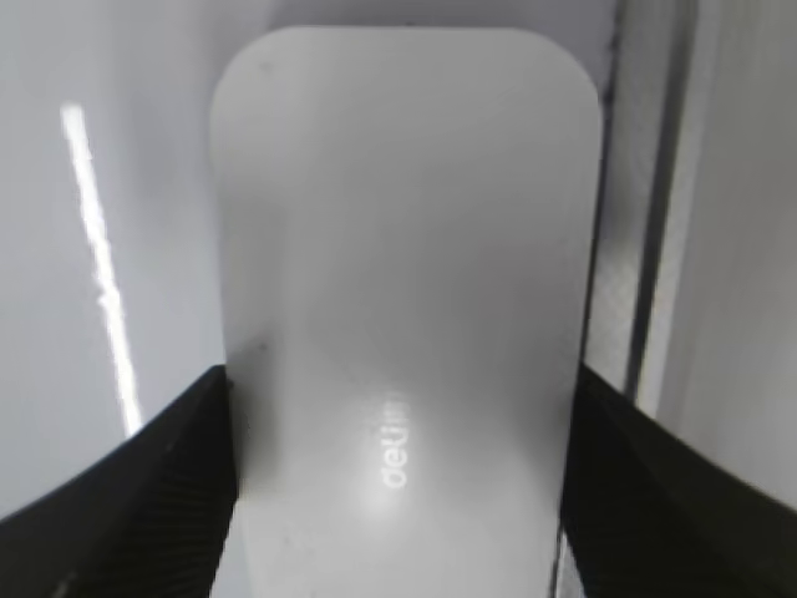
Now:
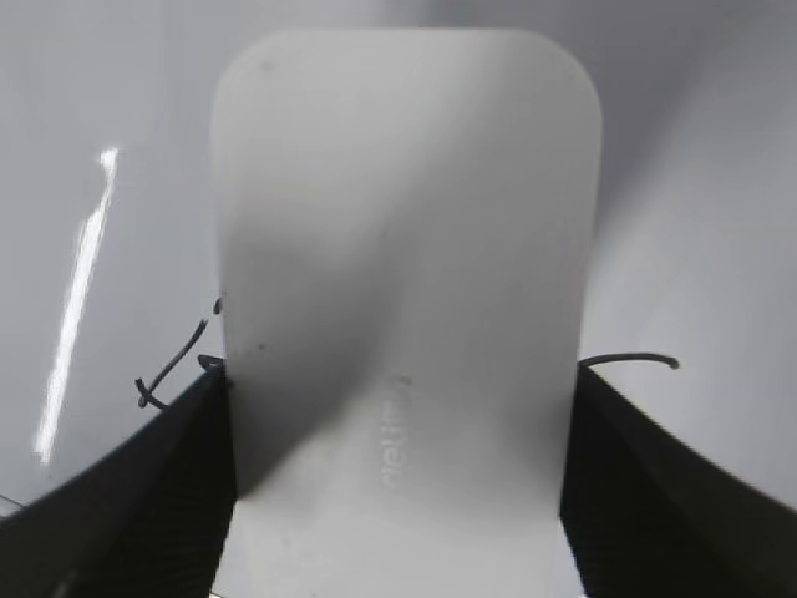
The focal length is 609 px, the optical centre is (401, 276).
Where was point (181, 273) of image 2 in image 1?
out of view
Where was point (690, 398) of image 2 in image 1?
hidden
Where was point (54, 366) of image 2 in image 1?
out of view
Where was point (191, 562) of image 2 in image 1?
on the gripper
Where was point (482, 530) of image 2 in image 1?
out of view
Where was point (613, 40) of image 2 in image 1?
out of view
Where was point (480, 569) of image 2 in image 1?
out of view
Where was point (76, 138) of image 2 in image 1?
out of view
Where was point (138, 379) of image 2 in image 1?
out of view
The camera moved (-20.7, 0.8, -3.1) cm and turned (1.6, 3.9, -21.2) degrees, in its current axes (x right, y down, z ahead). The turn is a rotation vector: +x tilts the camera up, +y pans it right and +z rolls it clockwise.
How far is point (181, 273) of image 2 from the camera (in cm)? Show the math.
Match in image 1: out of view, so can't triangulate
Estimated depth ≈ 23.2 cm
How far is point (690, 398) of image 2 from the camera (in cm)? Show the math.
Match in image 1: hidden, so can't triangulate
Estimated depth ≈ 21.0 cm
